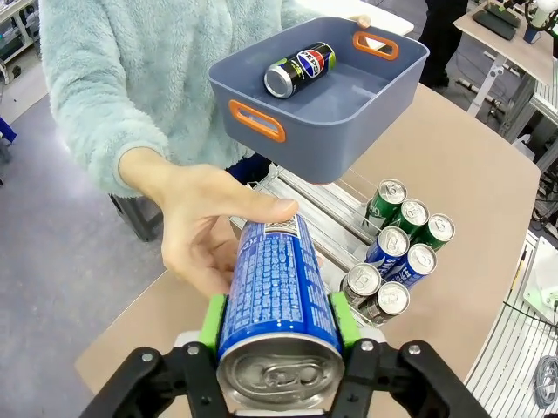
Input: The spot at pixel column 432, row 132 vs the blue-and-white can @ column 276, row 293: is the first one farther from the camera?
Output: yep
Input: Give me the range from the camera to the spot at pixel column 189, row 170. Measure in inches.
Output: about 9.2 in
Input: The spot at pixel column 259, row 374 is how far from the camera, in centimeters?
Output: about 10.4 cm
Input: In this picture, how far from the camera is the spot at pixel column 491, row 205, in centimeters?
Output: about 66.6 cm
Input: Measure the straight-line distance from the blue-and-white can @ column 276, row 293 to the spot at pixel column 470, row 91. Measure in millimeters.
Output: about 3001 mm
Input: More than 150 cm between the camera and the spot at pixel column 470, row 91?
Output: yep
